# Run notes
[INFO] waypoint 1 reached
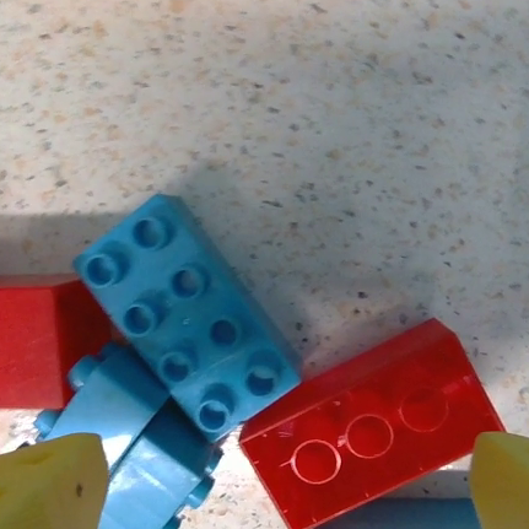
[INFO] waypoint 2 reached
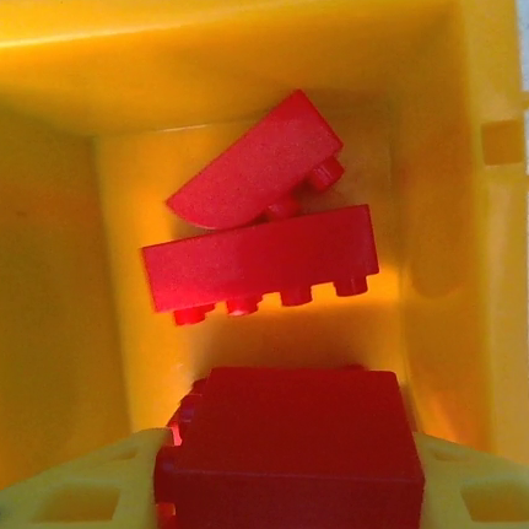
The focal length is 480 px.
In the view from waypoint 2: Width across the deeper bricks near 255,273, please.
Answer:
1.9 cm wide.
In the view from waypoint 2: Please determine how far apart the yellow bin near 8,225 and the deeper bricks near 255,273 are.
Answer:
My estimate is 6.1 cm.
